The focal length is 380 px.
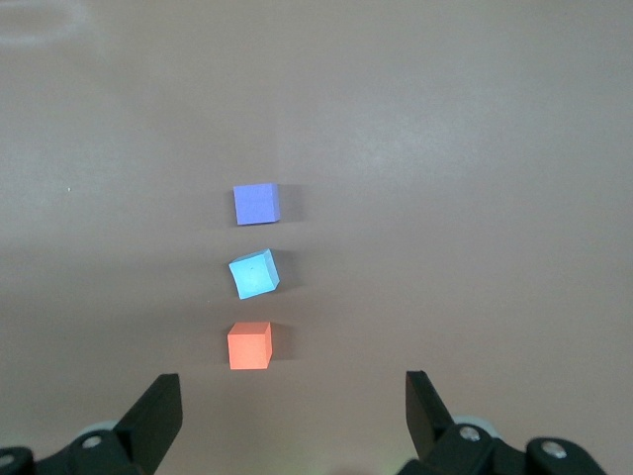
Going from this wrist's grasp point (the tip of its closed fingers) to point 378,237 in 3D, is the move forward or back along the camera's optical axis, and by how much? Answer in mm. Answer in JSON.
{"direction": "forward", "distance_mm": 486}

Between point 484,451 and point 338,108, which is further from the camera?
point 338,108

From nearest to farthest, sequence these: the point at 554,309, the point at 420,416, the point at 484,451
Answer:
the point at 484,451 → the point at 420,416 → the point at 554,309

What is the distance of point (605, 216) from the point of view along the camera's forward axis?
2.060 feet

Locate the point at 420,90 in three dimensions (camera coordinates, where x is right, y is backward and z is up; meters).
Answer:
(0.164, -0.613, 0.239)

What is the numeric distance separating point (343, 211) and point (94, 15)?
20.37 inches

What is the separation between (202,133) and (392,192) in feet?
1.09

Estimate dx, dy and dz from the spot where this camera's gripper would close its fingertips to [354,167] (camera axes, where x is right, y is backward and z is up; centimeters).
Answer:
(7.0, -47.1, 17.8)

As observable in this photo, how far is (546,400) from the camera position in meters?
0.68

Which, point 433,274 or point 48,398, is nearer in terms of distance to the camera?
point 433,274

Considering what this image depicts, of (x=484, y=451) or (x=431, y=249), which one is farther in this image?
(x=431, y=249)

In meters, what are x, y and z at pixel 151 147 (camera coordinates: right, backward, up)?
(-0.283, -0.644, 0.154)

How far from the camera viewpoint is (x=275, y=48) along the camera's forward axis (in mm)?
613

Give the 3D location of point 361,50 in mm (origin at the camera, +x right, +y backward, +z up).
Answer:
(68, -608, 300)

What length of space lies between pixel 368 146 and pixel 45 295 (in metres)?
0.63

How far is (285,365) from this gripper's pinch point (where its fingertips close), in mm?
554

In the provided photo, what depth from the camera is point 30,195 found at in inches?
26.13

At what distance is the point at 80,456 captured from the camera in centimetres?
9.7

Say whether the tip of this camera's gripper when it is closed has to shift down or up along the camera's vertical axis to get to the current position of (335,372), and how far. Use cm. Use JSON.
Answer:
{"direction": "down", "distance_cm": 18.0}

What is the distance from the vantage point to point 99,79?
631mm

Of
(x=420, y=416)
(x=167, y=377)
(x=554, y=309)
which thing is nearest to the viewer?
(x=420, y=416)

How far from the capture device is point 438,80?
609mm

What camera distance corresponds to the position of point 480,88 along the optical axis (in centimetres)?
60.8

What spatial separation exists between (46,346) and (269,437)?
0.45m

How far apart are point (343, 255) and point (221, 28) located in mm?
422

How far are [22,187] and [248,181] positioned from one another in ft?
1.31

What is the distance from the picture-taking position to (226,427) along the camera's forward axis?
28.00 inches
